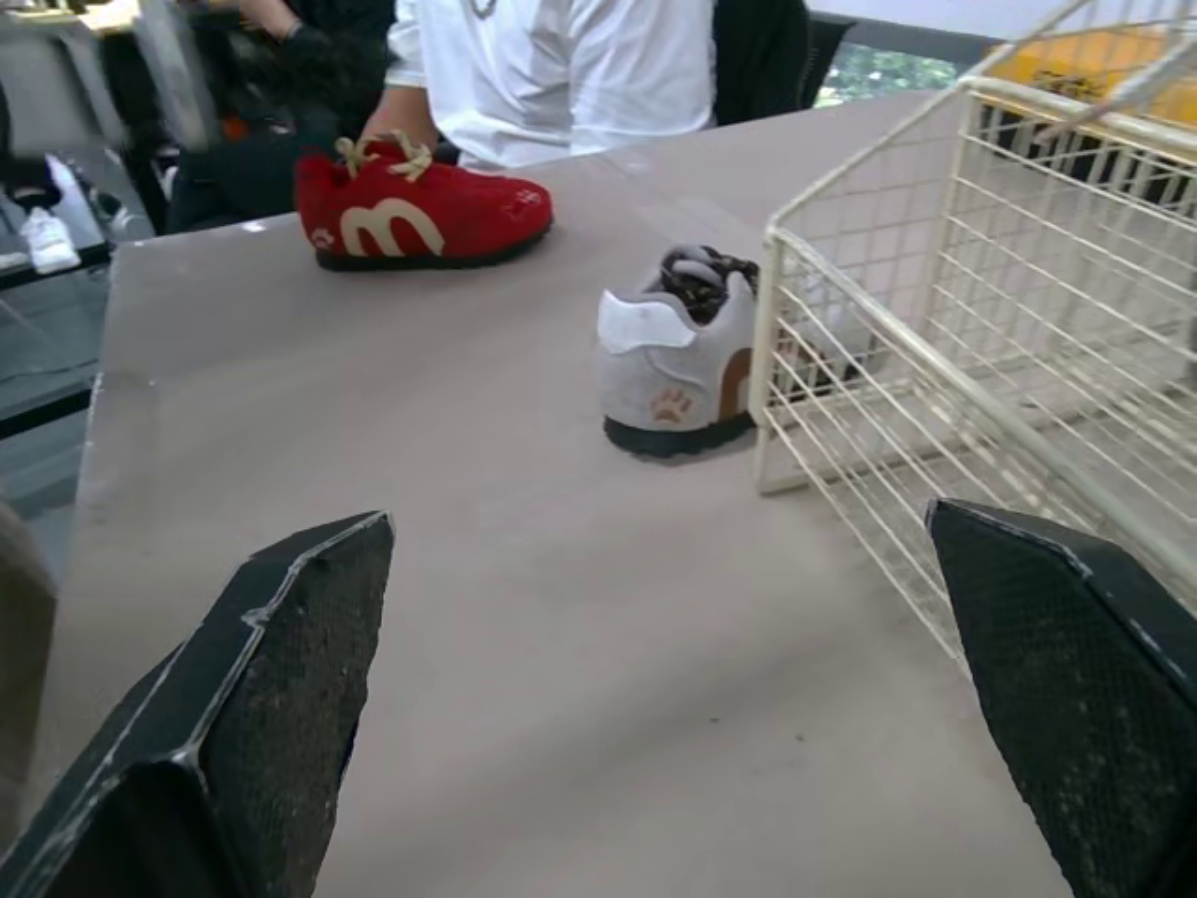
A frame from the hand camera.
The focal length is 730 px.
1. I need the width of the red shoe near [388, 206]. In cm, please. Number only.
7.8
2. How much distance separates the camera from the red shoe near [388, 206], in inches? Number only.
17.6
